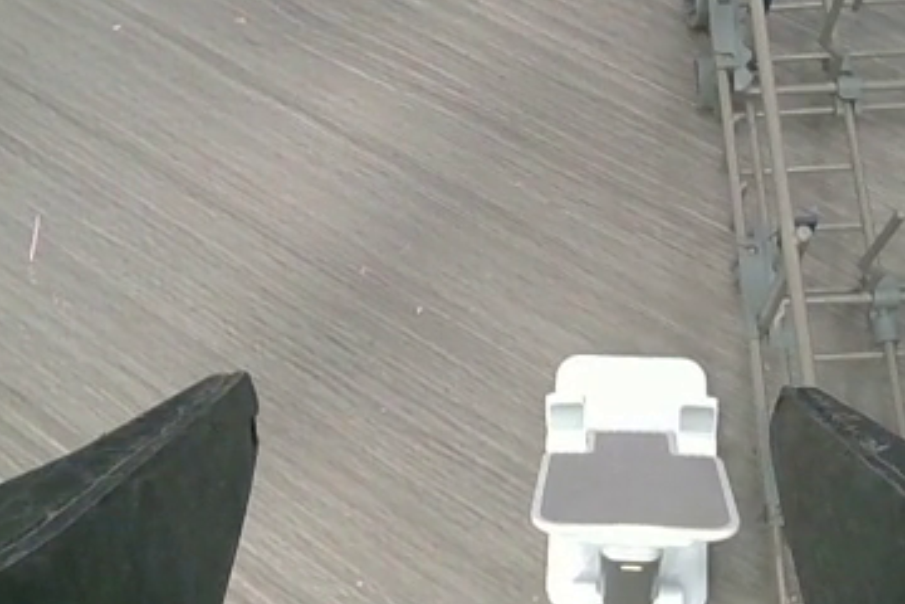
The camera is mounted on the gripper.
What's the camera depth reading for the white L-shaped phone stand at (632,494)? 324 mm or so.
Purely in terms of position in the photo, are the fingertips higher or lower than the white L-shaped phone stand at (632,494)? The fingertips are higher in the photo.
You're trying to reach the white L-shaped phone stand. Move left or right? Easy: right.
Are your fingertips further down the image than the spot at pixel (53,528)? No.
